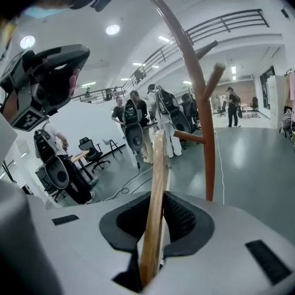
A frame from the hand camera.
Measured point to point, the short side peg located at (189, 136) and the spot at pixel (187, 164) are five feet apart.
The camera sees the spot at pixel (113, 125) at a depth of fourteen feet.
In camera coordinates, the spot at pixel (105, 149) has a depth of thirteen feet.
